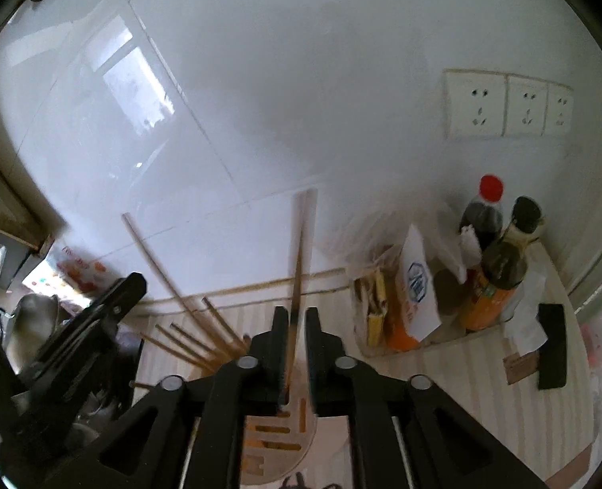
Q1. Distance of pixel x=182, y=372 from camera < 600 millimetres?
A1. Yes

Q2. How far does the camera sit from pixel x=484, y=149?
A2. Approximately 231 millimetres.

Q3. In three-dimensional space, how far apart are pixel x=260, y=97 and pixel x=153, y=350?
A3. They're about 580 millimetres apart.

